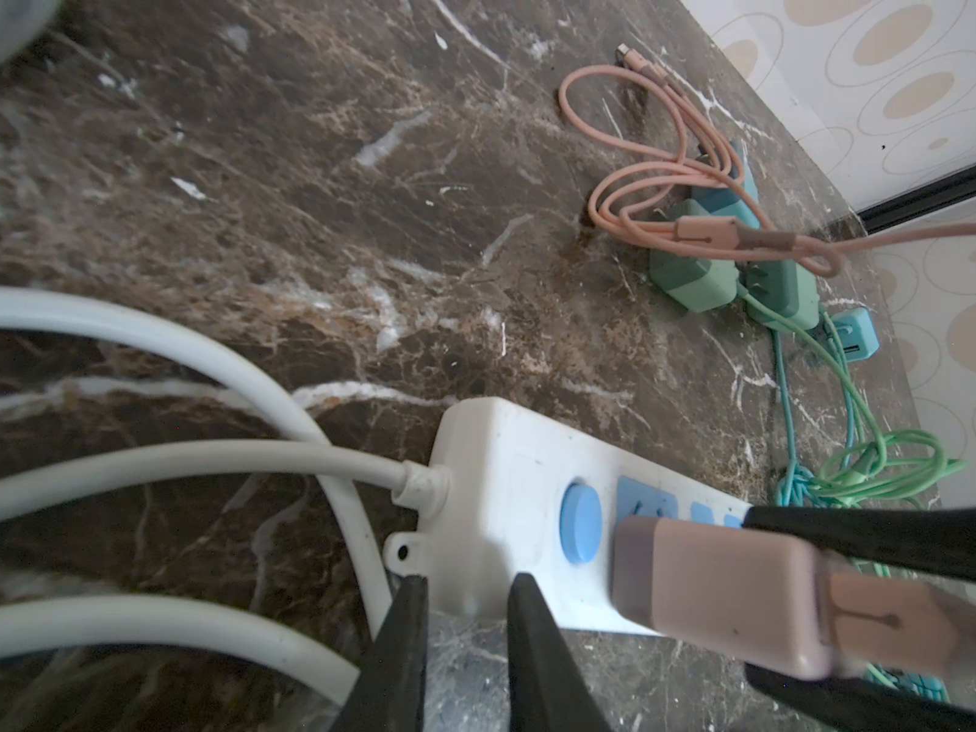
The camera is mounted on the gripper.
- After rotating the image 180 degrees, does the strip at x=521, y=457 appear to the left of the plug at x=710, y=589? Answer in JSON.
- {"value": "no"}
- If the camera photo were rotated 360 degrees, which side of the plug at x=710, y=589 would the strip at x=521, y=457 appear on: right or left? Answer in JSON.
- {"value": "left"}
